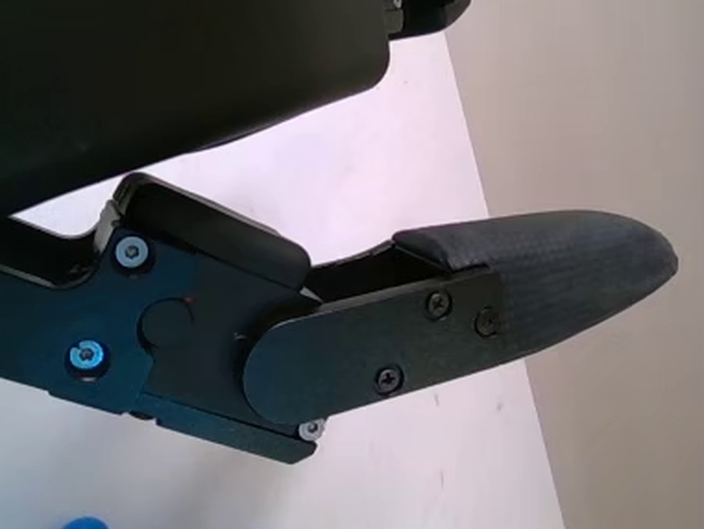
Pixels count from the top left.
(1) The spot at [69, 450] vs the spot at [655, 158]: is the first one nearer the camera? Yes or no?
Solution: yes
(2) Please verify whether the lens is less than 9 centimeters from the spot at [113, 474]. Yes or no?
Solution: no
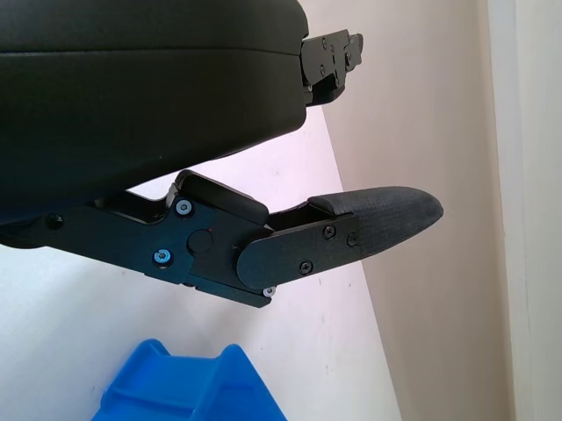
(3) The spot at [252, 253] vs the spot at [460, 175]: is the first one nearer the camera? Yes or no?
Solution: yes
(4) Please verify whether the lens is less than 100 centimeters from the spot at [511, 303]. Yes or no?
Solution: yes
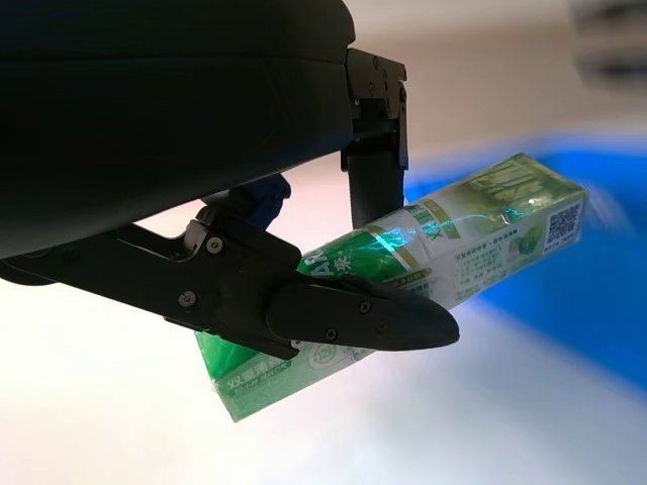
(5) Please verify whether the lens is less than 93 centimeters from the spot at [471, 21]. Yes or no?
Solution: yes
